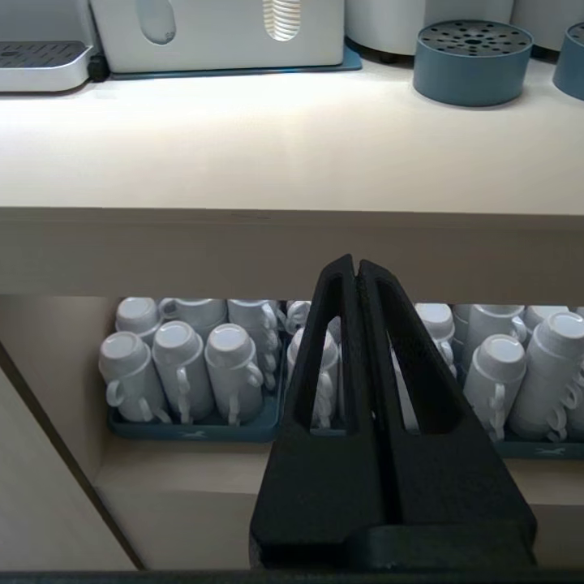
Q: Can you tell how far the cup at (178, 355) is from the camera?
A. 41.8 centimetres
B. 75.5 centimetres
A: B.
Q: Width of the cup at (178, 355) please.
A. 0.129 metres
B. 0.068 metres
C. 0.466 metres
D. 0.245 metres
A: B.
